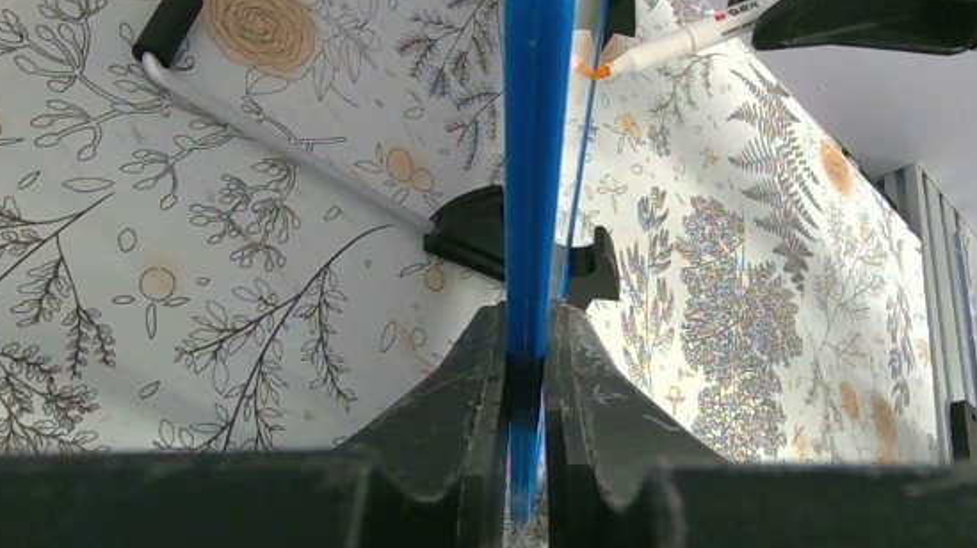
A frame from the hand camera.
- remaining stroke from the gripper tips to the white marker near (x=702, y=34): 13 cm
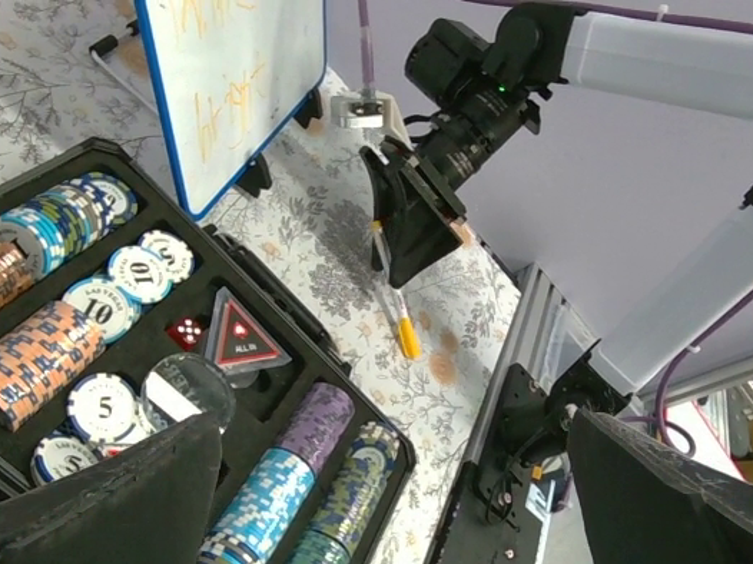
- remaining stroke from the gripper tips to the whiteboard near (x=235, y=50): 40 cm
